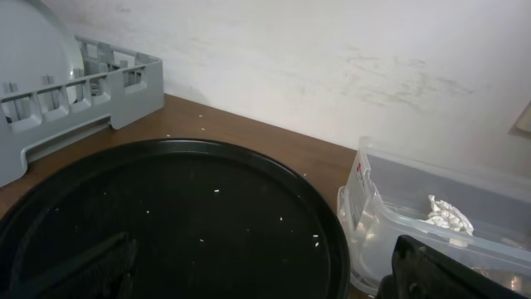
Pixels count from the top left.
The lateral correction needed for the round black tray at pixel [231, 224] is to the left.
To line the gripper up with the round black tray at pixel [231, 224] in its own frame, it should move 4.1 centimetres left and 15.2 centimetres down.
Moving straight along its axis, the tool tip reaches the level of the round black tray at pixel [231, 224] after 19.1 centimetres.
